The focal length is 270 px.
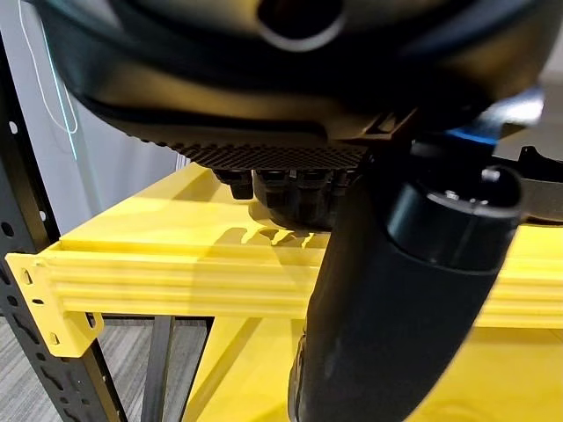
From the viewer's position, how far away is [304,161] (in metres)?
0.074

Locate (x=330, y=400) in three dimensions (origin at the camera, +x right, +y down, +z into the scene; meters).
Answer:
(0.008, 0.041, 0.063)

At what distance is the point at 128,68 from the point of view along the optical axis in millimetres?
41

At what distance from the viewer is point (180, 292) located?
189mm

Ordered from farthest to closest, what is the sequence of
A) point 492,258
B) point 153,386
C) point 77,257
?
point 153,386, point 77,257, point 492,258

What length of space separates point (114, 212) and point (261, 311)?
163 mm

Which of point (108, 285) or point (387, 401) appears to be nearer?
point (387, 401)

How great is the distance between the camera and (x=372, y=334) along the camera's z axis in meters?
0.051

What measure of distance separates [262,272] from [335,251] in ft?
0.416

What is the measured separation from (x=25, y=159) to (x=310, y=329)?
0.237 meters

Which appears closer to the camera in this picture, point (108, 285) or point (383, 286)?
point (383, 286)

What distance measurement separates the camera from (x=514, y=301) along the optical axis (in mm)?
180

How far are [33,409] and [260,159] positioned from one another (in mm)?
909

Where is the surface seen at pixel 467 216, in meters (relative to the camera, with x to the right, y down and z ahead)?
(0.025, -0.001, 0.038)

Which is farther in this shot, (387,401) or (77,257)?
(77,257)

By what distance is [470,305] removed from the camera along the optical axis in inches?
1.75

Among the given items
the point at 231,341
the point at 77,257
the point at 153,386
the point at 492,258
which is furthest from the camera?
the point at 231,341

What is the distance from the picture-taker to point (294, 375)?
0.085 meters

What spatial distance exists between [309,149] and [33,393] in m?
0.954

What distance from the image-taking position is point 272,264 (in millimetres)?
182

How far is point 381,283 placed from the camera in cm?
4.6

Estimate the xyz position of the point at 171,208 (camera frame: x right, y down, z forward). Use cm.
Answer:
(-11.7, -1.3, 25.1)

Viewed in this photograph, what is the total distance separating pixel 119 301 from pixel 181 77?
206mm
